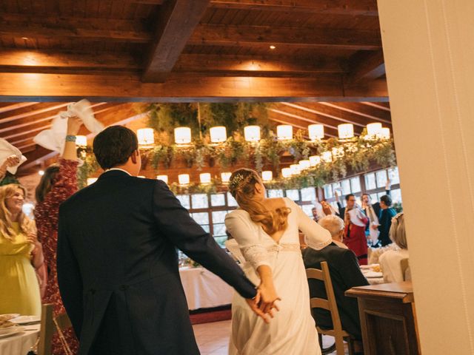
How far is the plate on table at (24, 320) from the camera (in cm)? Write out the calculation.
Edge pixels: (11, 320), (40, 320)
Real size ≈ 15.9 cm
Size in pixels = 40 − 11 = 29 px
Focal length ≈ 500 px
Distance from the camera = focal length × real size / size in pixels = 500 × 15.9 / 29 = 274.1 cm
